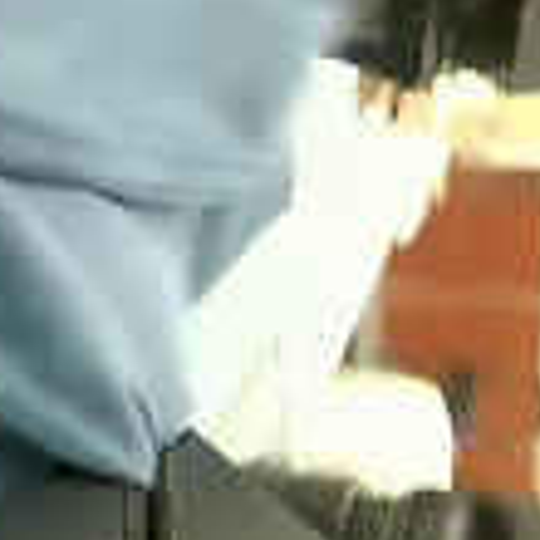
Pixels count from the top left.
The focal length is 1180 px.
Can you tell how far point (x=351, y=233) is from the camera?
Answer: The depth is 103.4 centimeters.
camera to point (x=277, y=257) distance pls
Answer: Roughly 81.7 centimeters.
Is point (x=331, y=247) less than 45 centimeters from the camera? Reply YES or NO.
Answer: NO
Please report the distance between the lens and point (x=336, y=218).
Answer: Close to 97.8 centimeters.
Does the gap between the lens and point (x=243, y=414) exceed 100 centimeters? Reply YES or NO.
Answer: NO
